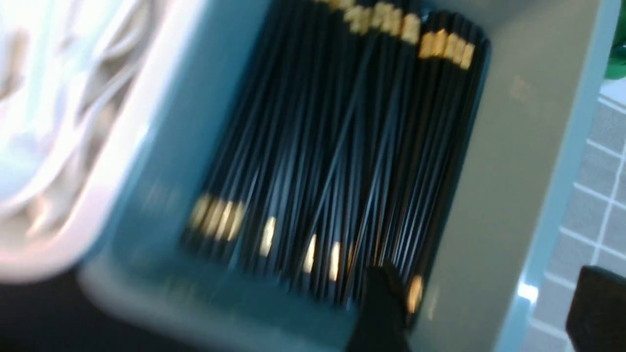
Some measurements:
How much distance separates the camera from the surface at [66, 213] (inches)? 8.0 in
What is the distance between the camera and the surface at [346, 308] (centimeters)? 29.5 cm
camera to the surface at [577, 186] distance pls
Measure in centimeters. 35.9 cm
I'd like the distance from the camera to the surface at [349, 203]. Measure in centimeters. 30.5 cm
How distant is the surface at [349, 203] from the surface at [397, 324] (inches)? 8.5 in
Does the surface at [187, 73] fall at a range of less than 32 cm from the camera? Yes
